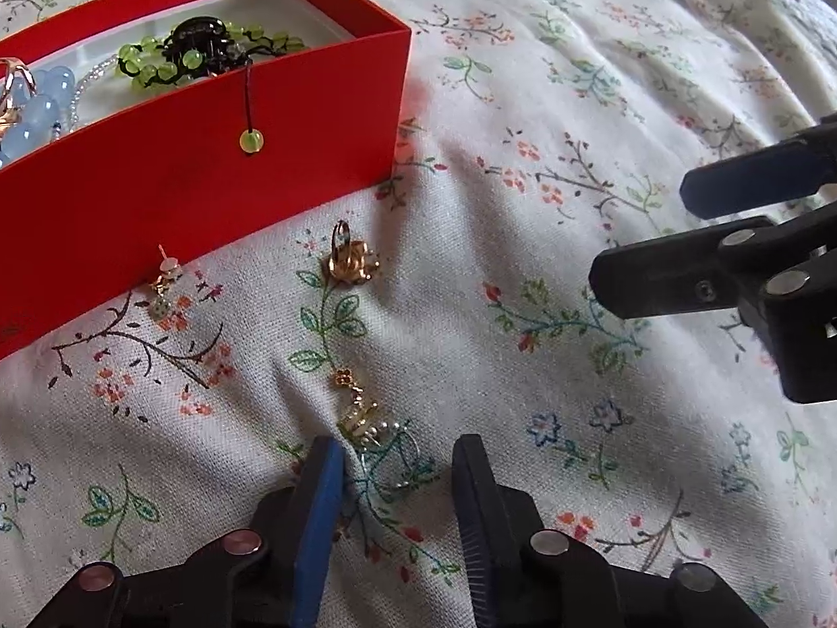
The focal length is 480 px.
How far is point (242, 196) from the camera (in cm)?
13.1
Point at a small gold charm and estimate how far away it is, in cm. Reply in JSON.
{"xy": [353, 265], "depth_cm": 14.5}
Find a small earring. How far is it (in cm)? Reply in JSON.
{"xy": [170, 268], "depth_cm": 13.1}
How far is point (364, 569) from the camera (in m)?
0.107
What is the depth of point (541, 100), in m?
0.205
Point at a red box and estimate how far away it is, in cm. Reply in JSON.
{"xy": [5, 262], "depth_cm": 9.3}
